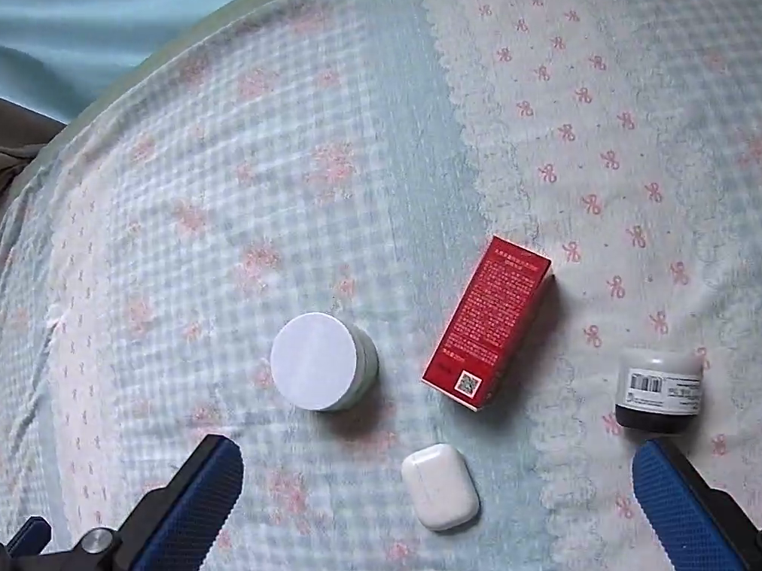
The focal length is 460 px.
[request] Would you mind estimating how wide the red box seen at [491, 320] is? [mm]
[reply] Something like 44 mm.
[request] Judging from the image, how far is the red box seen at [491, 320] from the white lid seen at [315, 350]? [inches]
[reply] It's about 4.9 in.
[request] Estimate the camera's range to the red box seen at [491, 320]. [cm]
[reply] About 28.6 cm from the camera.
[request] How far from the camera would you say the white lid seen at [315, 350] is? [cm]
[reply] Approximately 31.4 cm.
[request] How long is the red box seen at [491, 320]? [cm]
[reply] Roughly 10.4 cm.
